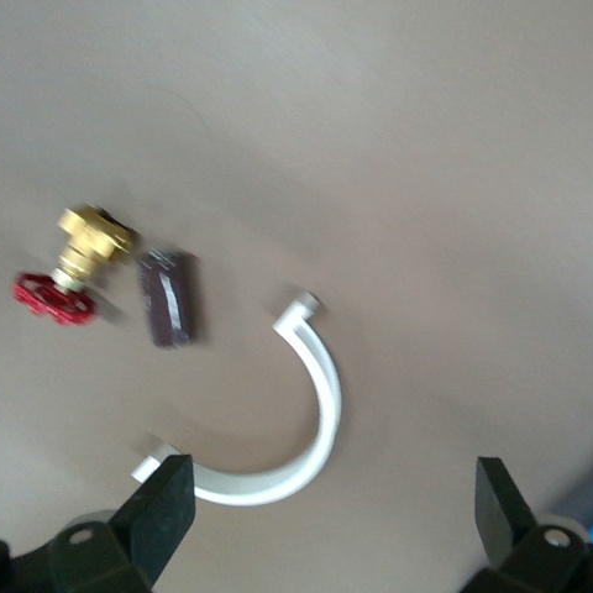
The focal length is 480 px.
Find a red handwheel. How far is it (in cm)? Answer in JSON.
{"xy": [71, 308], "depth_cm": 31.6}
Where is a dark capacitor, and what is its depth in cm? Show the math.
Position in the image: (164, 271)
Edges: (165, 250), (168, 346)
Apparent size = √((168 - 165)² + (346 - 250)²) = 96 px
Physical size ≈ 6.4 cm
Distance = focal length × physical size / apparent size = 480 × 6.4 / 96 = 32.0 cm
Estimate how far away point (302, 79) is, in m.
0.284
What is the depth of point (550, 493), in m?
0.345
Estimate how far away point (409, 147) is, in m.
0.288
